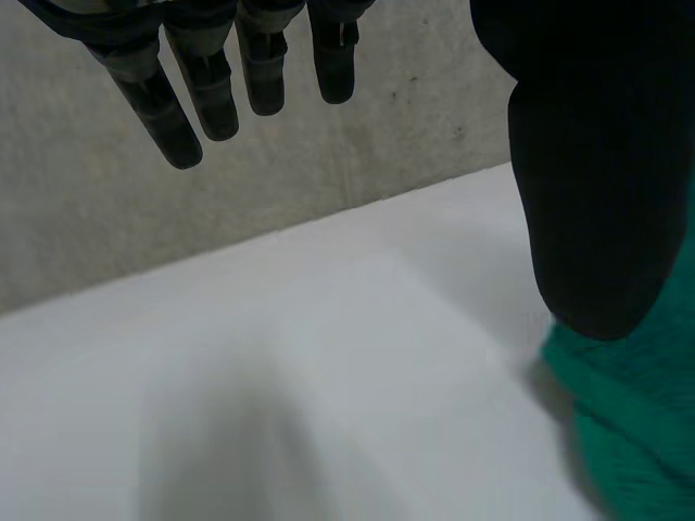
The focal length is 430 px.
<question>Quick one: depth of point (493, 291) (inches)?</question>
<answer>17.3</answer>
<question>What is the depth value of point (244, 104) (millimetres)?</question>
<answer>549</answer>
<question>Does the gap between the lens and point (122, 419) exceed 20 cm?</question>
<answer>yes</answer>
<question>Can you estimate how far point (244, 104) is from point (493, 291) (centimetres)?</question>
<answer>38.4</answer>
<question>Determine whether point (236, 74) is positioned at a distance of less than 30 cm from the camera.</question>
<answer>no</answer>
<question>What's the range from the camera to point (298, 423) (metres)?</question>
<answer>0.308</answer>
